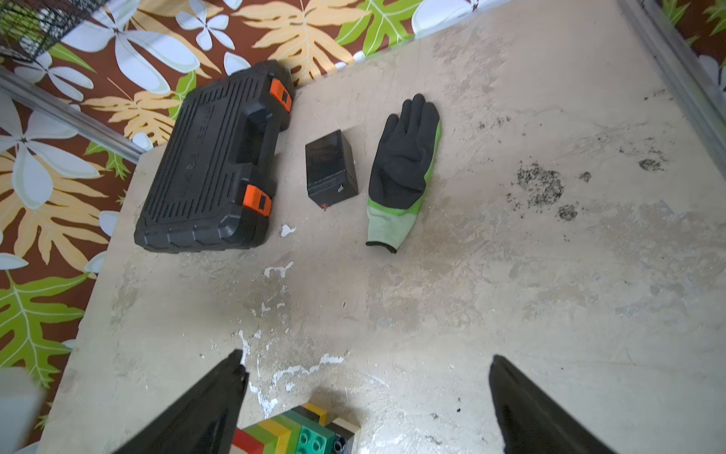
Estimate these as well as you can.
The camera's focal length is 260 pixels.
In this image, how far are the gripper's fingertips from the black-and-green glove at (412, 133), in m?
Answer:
0.361 metres.
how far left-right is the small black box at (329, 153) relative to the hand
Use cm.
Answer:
Left by 5.5 centimetres.
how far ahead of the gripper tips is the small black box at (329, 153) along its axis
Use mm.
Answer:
353 millimetres.
